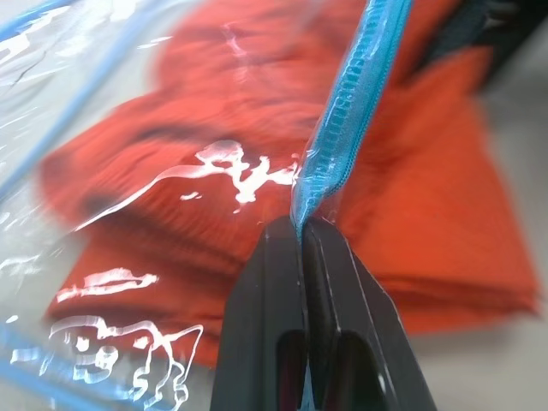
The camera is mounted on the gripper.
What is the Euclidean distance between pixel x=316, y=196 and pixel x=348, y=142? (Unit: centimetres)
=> My estimate is 1.9 centimetres.
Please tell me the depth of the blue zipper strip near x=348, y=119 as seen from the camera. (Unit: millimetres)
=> Roughly 94 millimetres from the viewpoint.
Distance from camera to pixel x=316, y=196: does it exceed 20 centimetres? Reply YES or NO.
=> NO
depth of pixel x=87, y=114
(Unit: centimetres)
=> It's roughly 19.9 centimetres from the lens.
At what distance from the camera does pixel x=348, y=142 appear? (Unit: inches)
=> Close to 3.7 inches.
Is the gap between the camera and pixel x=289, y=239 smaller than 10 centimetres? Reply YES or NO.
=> YES
